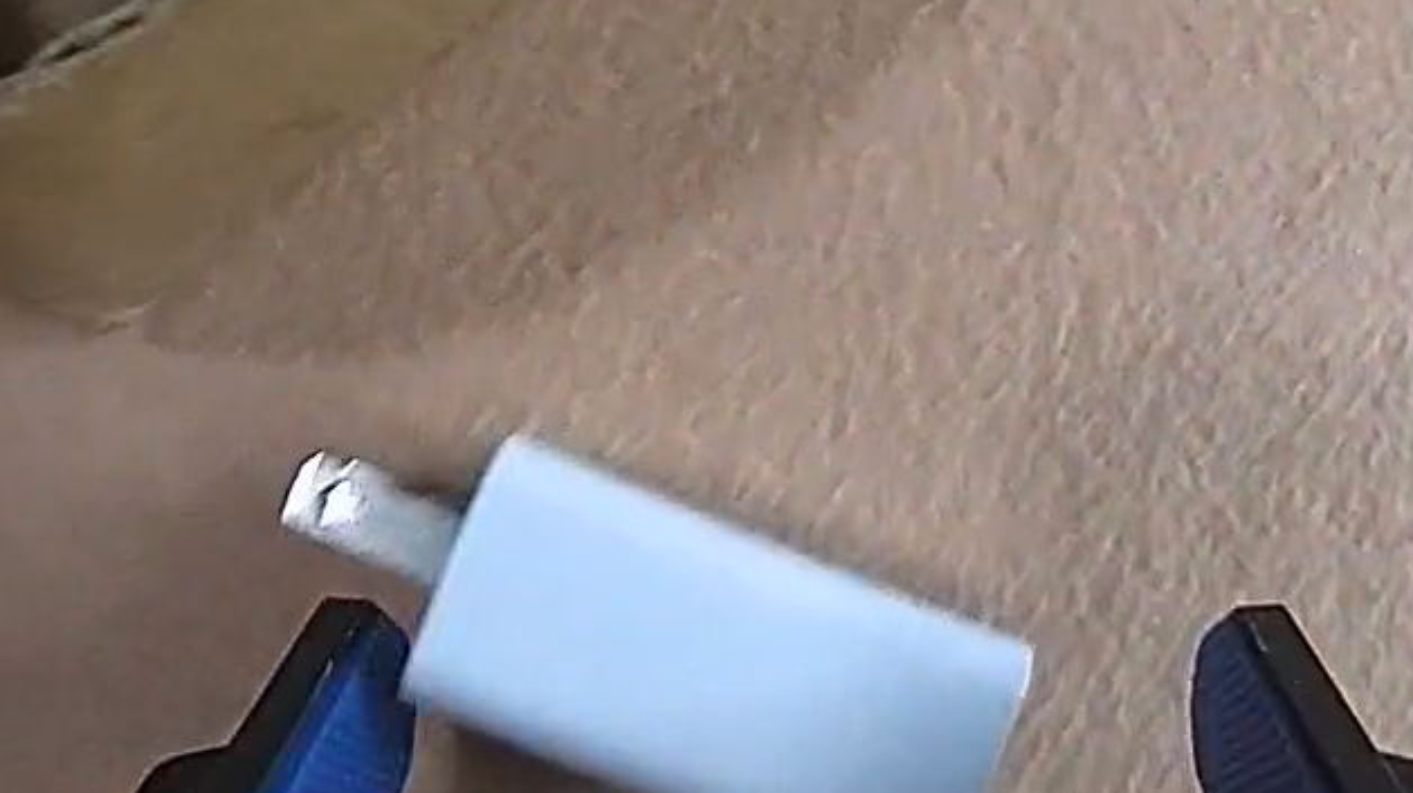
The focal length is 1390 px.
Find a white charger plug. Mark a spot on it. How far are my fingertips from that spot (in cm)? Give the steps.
Where the fingertips would meet: pixel (808, 650), depth ≈ 12.9 cm
White charger plug: pixel (702, 661), depth ≈ 10.4 cm
Forward = object depth - fingertip depth = 10.4 - 12.9 = -2.5 cm
Right of the fingertips ≈ -0.8 cm
Down from the fingertips ≈ -0.6 cm
Straight-line distance = √(forward² + right² + down²) = √((-2.5)² + (-0.8)² + (-0.6)²) = 2.7 cm
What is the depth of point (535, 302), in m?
0.143
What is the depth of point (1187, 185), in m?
0.149
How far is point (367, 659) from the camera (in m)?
0.103
